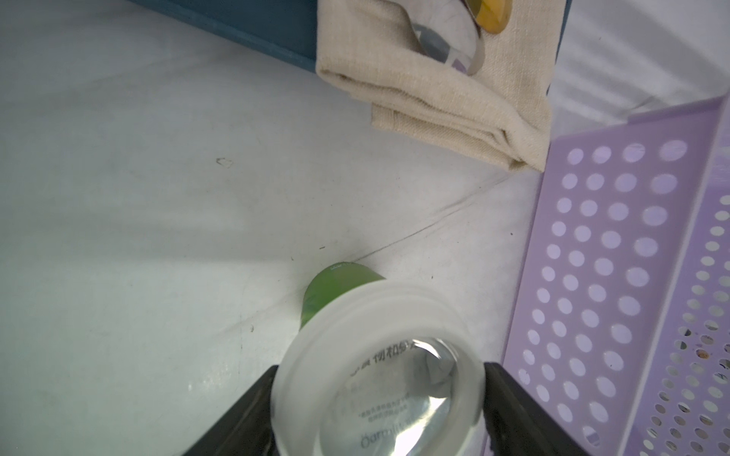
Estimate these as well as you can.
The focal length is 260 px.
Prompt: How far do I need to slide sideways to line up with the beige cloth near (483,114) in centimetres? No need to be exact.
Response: right: 5 cm

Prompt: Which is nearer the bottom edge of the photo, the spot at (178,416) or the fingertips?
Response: the spot at (178,416)

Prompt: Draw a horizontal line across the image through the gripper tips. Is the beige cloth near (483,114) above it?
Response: yes

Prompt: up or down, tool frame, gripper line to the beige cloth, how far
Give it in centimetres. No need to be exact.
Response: up: 8 cm

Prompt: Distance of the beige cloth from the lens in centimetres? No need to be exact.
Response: 11 cm

